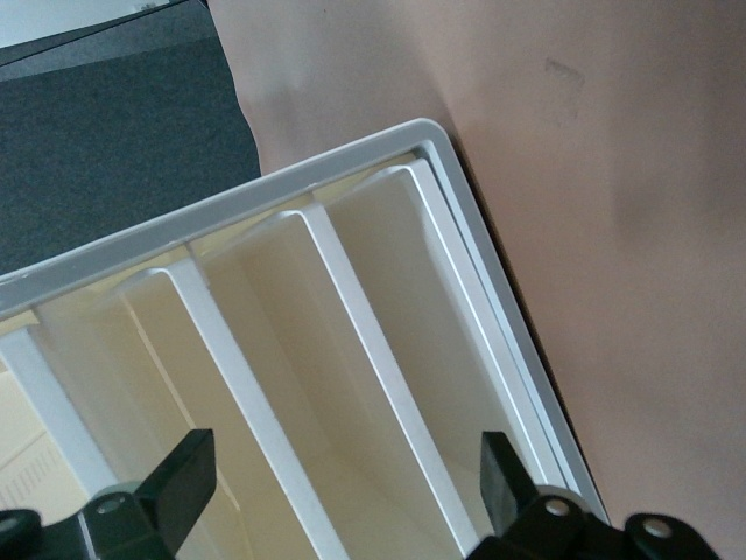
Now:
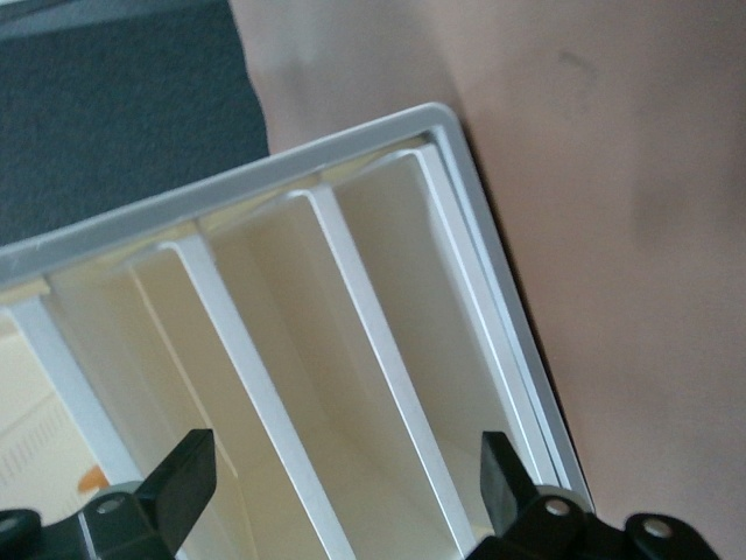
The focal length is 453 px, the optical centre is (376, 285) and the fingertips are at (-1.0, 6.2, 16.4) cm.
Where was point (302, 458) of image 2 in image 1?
[305, 487]
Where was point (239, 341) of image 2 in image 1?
[236, 366]
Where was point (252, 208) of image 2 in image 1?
[244, 230]
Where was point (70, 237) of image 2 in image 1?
[58, 266]
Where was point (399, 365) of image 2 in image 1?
[400, 382]
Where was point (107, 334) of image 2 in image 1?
[101, 366]
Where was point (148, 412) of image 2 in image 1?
[145, 445]
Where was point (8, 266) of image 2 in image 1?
out of view
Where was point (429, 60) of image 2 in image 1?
[416, 76]
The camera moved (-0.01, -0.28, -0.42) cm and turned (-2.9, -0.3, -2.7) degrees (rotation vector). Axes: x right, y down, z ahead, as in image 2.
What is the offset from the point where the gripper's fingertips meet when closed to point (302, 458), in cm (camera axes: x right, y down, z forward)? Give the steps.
Same point in image 1: (305, 487)
Lens distortion: small
Without the rotation = (305, 487) rotated by (2.9, 0.3, 2.7) degrees = (300, 457)
Parallax in x = 300 − 302 = -2 px, too small to triangulate
Depth ≈ 22.0 cm
Right of the camera = (x − centre x) × depth ÷ focal length = (302 − 376) × 22.0 ÷ 453 = -3.6 cm
Down from the camera = (y − centre y) × depth ÷ focal length = (458 − 285) × 22.0 ÷ 453 = 8.4 cm
Offset = (right, down, depth) − fingertips = (-3.6, 8.4, 22.0) − (-1.0, 6.2, 16.4) = (-2.6, 2.2, 5.6) cm
Is that point where the fingertips would close? no
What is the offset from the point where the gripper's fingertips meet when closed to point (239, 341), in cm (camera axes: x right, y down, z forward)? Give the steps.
Same point in image 1: (236, 366)
Lens distortion: small
Without the rotation = (236, 366) rotated by (2.9, 0.3, 2.7) degrees = (237, 336)
Parallax in y = 336 − 341 = -5 px, too small to triangulate
Depth ≈ 20.7 cm
Right of the camera = (x − centre x) × depth ÷ focal length = (239 − 376) × 20.7 ÷ 453 = -6.3 cm
Down from the camera = (y − centre y) × depth ÷ focal length = (341 − 285) × 20.7 ÷ 453 = 2.6 cm
Offset = (right, down, depth) − fingertips = (-6.3, 2.6, 20.7) − (-1.0, 6.2, 16.4) = (-5.3, -3.6, 4.3) cm
Is that point where the fingertips would close? no
